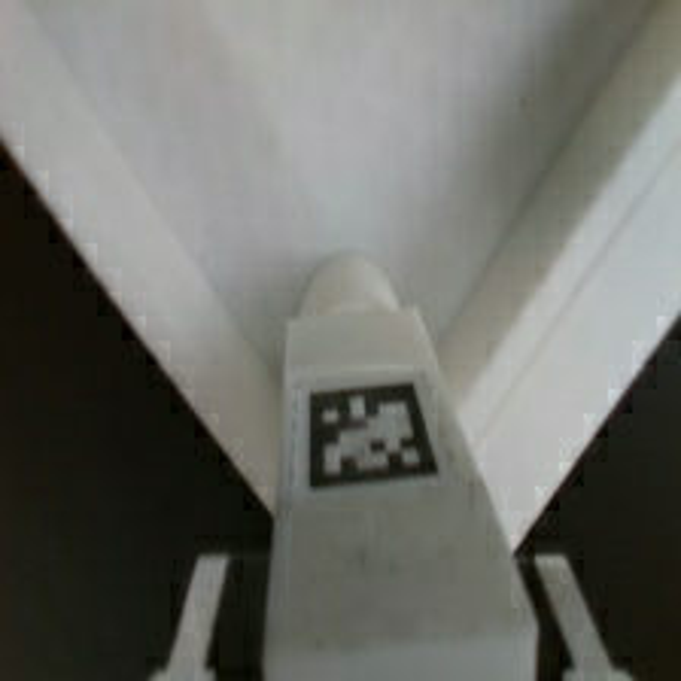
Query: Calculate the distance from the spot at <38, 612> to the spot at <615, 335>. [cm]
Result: About 18.5 cm.
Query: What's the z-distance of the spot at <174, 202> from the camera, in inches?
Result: About 5.4 in.
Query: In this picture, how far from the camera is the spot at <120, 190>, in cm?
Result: About 12.4 cm.
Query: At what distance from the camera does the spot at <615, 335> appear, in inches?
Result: About 4.7 in.
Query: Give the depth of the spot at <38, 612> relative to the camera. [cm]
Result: About 16.4 cm.
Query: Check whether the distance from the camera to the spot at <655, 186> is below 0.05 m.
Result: No.
